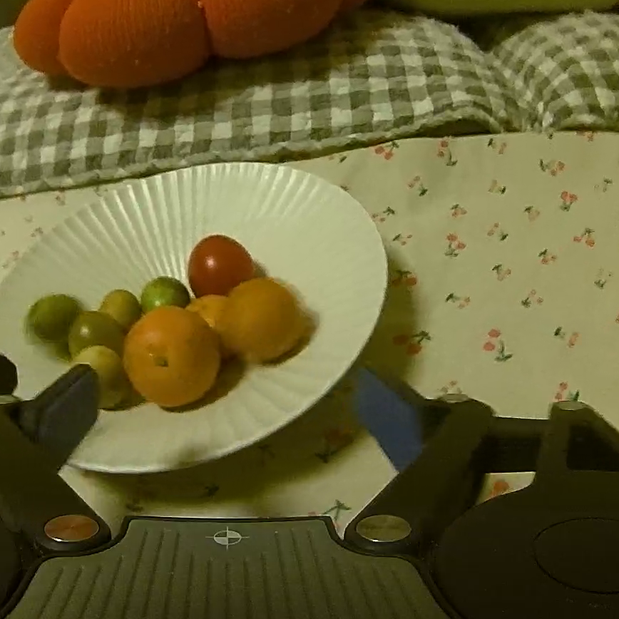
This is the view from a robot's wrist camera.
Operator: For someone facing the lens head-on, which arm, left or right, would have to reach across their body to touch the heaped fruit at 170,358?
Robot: left
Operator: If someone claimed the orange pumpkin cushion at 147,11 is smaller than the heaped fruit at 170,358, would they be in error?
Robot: yes
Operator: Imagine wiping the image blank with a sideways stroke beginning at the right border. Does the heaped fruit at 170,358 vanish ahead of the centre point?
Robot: no
